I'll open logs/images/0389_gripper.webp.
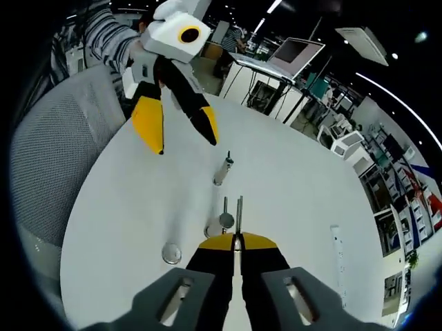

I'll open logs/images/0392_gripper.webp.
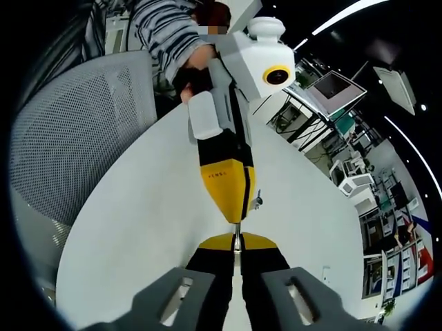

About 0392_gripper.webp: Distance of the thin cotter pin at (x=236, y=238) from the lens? 10.7 cm
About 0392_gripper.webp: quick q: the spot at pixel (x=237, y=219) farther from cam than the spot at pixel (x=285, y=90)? nope
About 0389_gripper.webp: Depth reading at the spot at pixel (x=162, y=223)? 18.4 cm
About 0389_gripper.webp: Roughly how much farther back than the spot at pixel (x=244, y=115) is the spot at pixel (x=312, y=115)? 307.5 cm
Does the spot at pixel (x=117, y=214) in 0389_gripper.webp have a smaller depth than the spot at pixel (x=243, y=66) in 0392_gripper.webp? nope
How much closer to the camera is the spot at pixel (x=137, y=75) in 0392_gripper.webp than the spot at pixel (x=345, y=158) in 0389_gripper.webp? 237.7 cm
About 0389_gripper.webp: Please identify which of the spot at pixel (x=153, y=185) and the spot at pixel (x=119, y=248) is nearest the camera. the spot at pixel (x=119, y=248)
